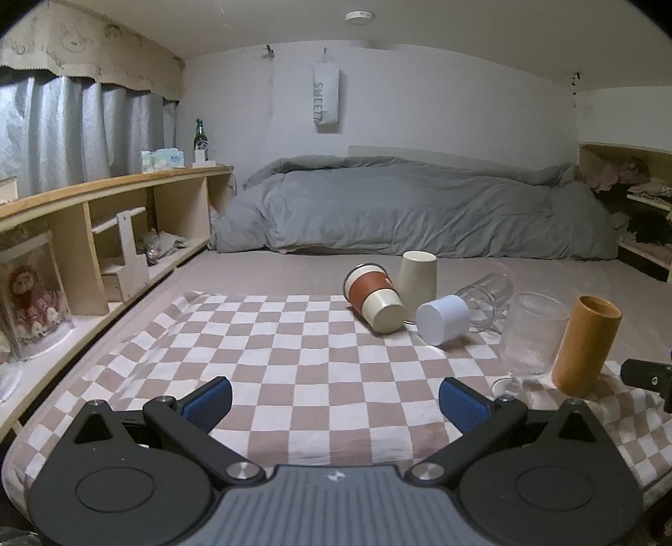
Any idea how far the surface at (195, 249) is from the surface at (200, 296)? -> Roughly 502 mm
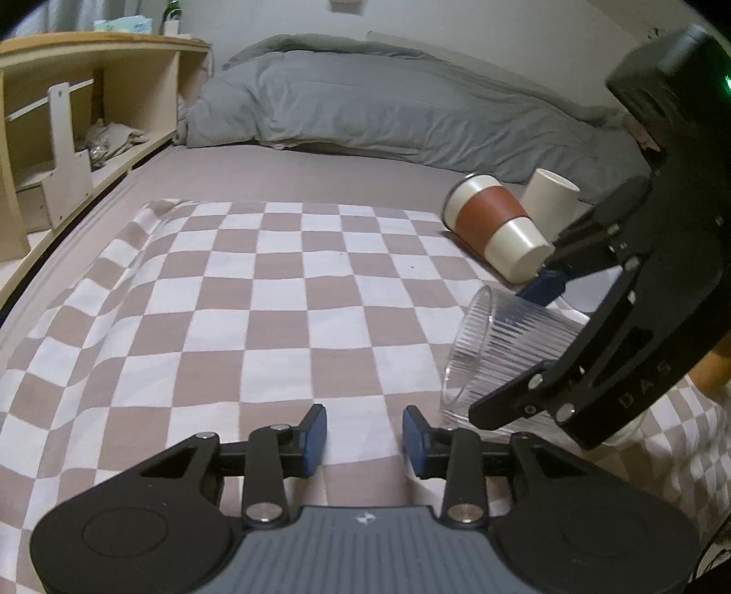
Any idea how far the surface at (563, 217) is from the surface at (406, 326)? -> Roughly 235 mm
